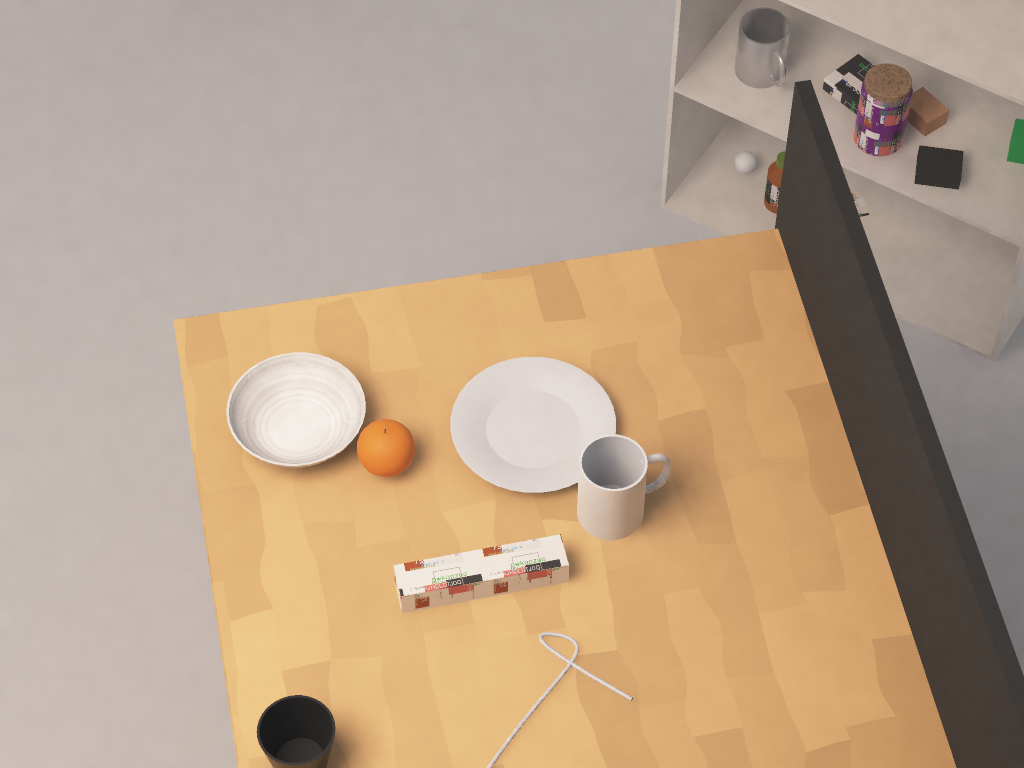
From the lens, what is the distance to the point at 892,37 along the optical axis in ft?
12.21

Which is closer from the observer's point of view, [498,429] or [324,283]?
[498,429]

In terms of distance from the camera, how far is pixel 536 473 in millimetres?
3037

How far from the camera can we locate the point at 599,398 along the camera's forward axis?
3095 mm

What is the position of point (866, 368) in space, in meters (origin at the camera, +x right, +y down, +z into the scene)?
(0.418, -0.018, 2.935)

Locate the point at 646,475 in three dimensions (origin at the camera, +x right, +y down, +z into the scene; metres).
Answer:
(0.159, 0.108, 2.935)

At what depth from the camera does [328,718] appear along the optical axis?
277.2 centimetres

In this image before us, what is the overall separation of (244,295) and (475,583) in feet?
4.60

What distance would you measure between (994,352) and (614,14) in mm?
998

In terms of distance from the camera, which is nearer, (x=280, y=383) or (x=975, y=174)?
(x=280, y=383)

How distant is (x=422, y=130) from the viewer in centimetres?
441.3

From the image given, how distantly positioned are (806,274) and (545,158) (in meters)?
1.28

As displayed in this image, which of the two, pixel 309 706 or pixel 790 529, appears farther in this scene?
pixel 790 529

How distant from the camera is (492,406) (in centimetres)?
309.9

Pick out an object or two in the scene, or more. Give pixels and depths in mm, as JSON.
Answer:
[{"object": "box", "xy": [481, 573], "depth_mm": 2916}, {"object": "plate", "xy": [529, 423], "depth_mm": 3085}]

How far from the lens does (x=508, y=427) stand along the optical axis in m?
3.08

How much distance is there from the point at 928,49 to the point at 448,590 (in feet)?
4.24

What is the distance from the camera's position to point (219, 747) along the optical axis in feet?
12.13
